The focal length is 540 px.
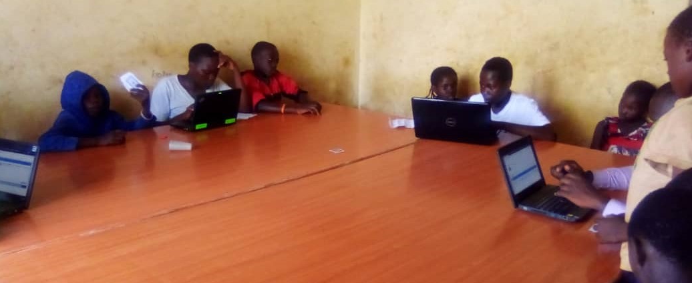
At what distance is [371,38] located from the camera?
4.20m

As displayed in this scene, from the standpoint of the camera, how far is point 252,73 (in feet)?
11.1

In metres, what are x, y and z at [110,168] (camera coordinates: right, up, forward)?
(-0.89, -0.10, 2.04)

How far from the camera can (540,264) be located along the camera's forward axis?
1.33 metres

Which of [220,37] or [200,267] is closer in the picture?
[200,267]

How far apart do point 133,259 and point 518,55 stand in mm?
2650

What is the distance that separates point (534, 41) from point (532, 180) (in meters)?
1.68

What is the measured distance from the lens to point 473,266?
1319mm

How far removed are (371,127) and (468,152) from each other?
2.05 feet

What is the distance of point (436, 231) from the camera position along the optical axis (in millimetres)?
1519

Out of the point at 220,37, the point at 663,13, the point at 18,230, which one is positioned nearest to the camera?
the point at 18,230

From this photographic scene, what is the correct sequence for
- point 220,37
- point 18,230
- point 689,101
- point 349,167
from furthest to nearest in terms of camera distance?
point 220,37
point 349,167
point 18,230
point 689,101

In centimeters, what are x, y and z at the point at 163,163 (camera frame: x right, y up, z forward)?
(-72, -9, 213)

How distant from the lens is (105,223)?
60.7 inches

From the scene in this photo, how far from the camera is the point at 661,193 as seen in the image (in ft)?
3.60

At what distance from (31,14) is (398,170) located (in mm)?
1910

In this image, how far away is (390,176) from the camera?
1.99m

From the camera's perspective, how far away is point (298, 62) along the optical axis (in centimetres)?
389

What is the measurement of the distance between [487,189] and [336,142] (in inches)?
32.5

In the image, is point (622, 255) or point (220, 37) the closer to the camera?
point (622, 255)

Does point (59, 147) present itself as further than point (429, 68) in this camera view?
No

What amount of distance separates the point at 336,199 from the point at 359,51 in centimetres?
270

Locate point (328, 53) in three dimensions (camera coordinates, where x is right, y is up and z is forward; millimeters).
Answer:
(-133, 659, 4072)
